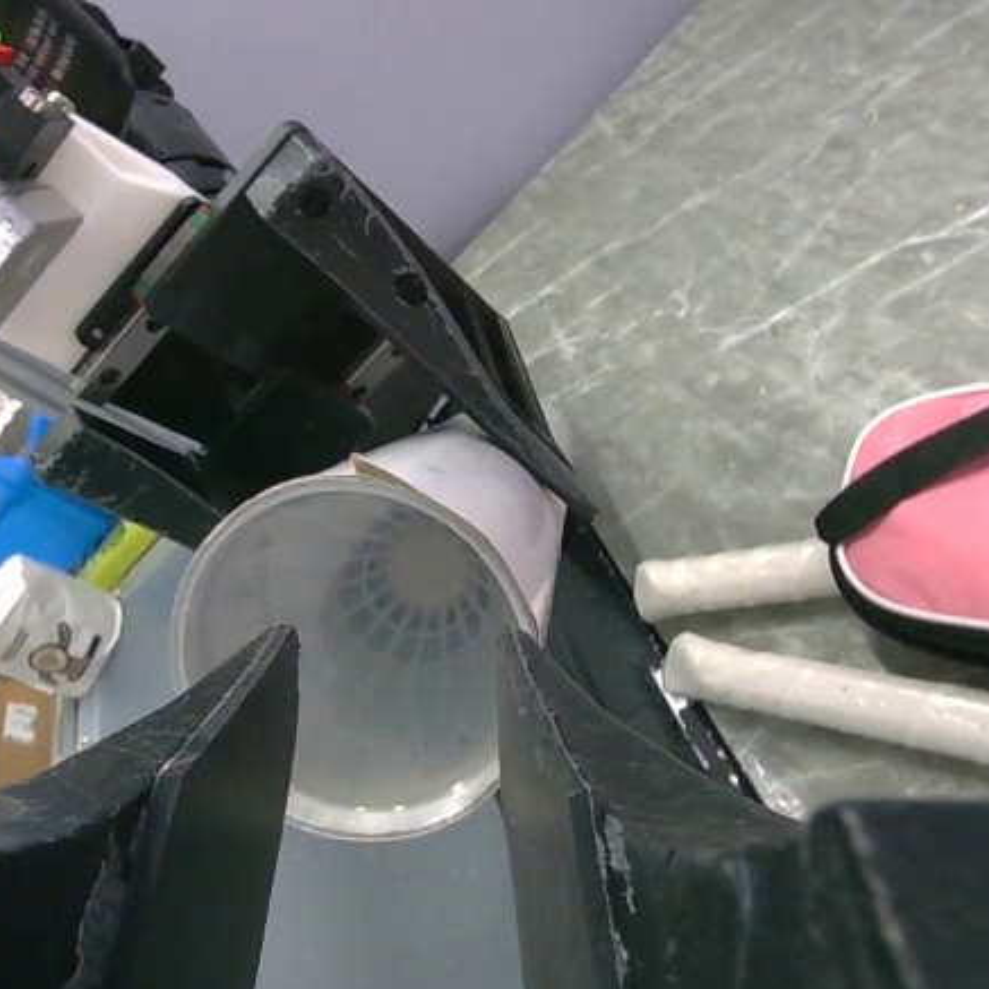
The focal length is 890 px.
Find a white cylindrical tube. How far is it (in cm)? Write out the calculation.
Location: (944, 718)
Opposite edges: (894, 742), (908, 680)
Apparent size = sqrt((908 - 894)**2 + (742 - 680)**2) = 64 px
Physical size ~ 2.4 cm
Depth = focal length * physical size / apparent size = 890 * 2.4 / 64 = 33.4 cm
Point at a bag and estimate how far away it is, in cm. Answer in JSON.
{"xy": [976, 530], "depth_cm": 32.1}
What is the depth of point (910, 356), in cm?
42.0
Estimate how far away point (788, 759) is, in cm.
37.6
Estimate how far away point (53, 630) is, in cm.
84.7
